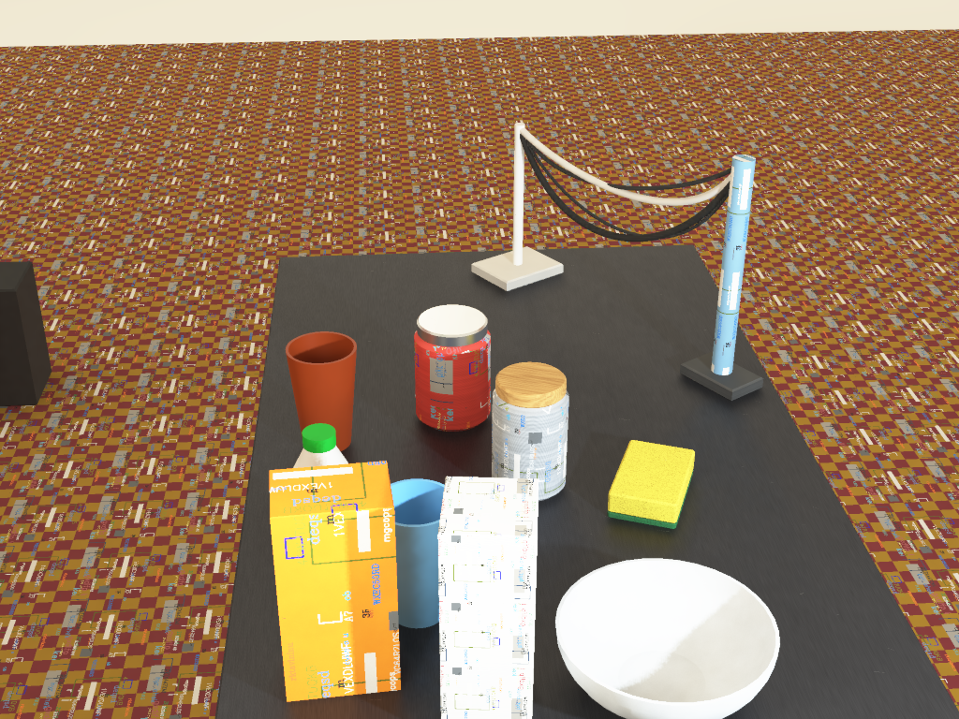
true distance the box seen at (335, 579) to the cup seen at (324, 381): 1.2 ft
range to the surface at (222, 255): 11.4 ft
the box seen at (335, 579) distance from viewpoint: 3.2 ft
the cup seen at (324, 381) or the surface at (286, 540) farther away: the cup seen at (324, 381)
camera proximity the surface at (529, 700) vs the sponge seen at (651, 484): the surface at (529, 700)
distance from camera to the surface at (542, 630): 3.6 ft
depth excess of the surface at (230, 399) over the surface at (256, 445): 4.7 ft
